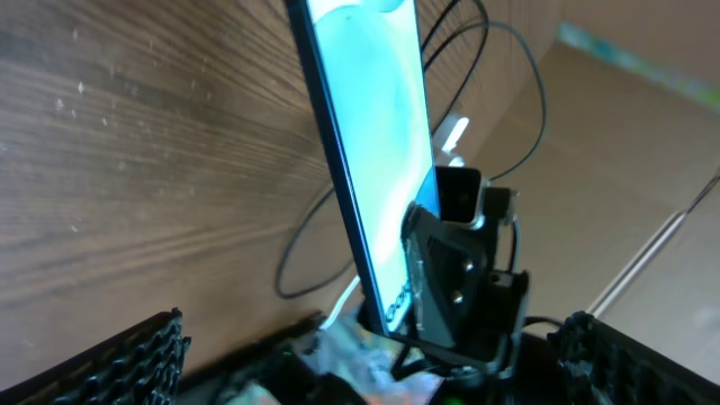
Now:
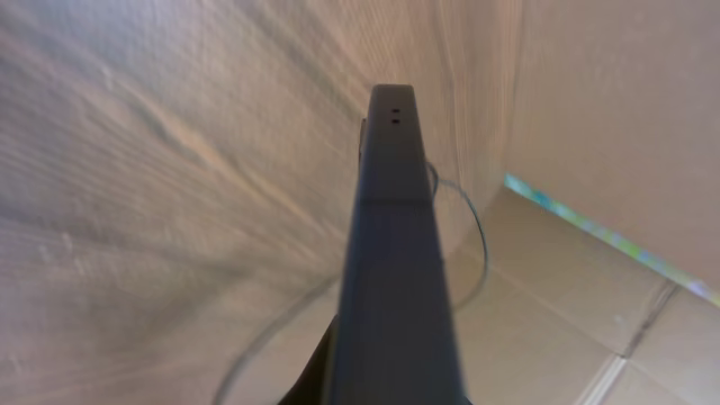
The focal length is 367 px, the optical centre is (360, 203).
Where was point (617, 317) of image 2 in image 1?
[683, 174]
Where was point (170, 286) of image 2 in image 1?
[212, 152]
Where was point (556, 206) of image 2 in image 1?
[620, 56]
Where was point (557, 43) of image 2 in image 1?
out of view
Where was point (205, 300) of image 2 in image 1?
[252, 170]
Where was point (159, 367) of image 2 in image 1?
[219, 241]
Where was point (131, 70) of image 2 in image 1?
out of view
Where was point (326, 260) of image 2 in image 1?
hidden
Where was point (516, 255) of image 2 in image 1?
[570, 119]
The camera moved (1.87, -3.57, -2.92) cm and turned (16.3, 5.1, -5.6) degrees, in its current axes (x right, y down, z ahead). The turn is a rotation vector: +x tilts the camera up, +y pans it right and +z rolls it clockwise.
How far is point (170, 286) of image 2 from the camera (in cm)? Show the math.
In image 1: (212, 152)
Lens distortion: small
Corrected for the turn = (212, 152) rotated by (-16.3, -5.1, 5.6) degrees = (174, 241)
Disparity in y = 241 − 286 = -45 px
Pixels from centre = 241 − 203 = 38 px
Depth = (focal length × move down − pixels from centre × move ahead) ÷ disparity = (367 × (-3.57) − 38 × (-2.92)) ÷ (-45) = (-1310.19 − (-110.96)) ÷ (-45) = -1199.23 ÷ (-45) = 26.6 cm
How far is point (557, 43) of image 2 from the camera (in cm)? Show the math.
In image 1: out of view, so can't triangulate
Depth ≈ 49.6 cm
